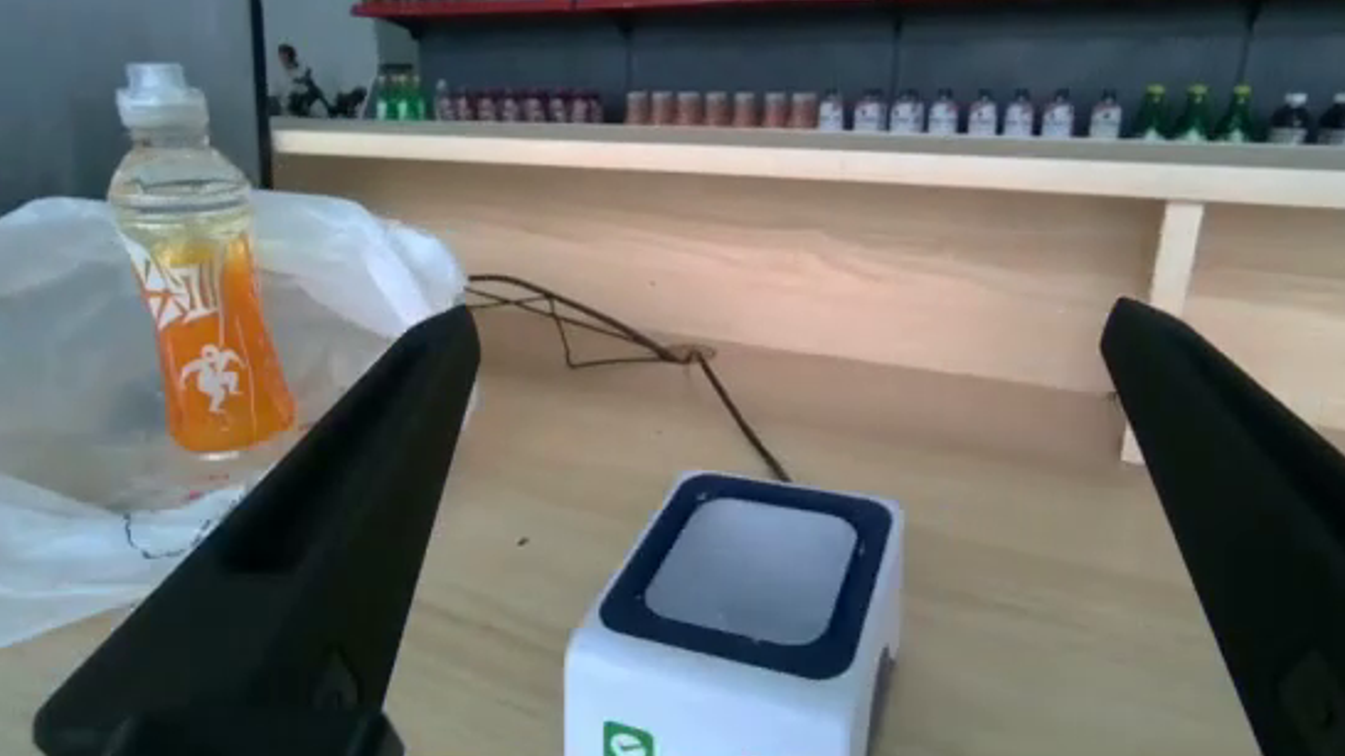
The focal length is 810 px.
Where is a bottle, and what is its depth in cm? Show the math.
Position in the image: (181, 190)
Edges: (146, 65), (243, 447)
Size in the image = sqrt((243 - 146)^2 + (447 - 65)^2) = 394 px
Physical size: about 22.7 cm
Distance = focal length * physical size / size in the image = 810 * 22.7 / 394 = 46.7 cm
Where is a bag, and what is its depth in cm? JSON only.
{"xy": [38, 530], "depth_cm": 40.6}
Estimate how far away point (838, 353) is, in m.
0.674
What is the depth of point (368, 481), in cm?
8.7
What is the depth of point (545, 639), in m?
0.362
